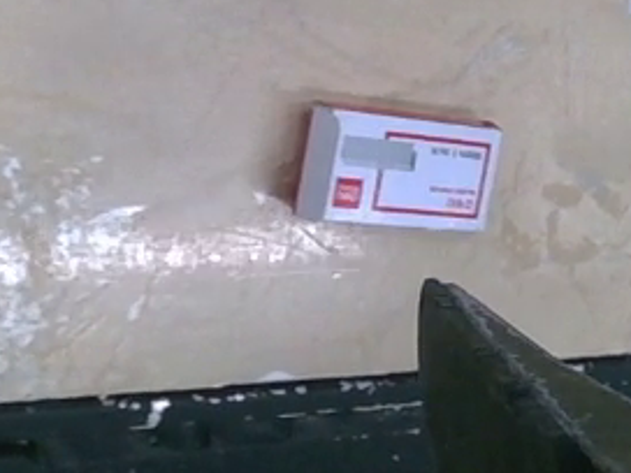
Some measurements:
More than 70 cm between the camera and the spot at (63, 56)?
no
What's the z-distance of the spot at (189, 321) from the camera? No need to be exact.
33 cm
How far are the spot at (233, 59) and the spot at (256, 253) from each other? No need to be exact.
7 cm
Checking: how far is the spot at (578, 244) from my camera right now? No need to be exact.
40 cm
How far is the spot at (305, 376) from the spot at (63, 56)? No need to be exact.
14 cm
In this photo, does the spot at (256, 253) lie less than 21 cm from the point the shot was taken from?
no
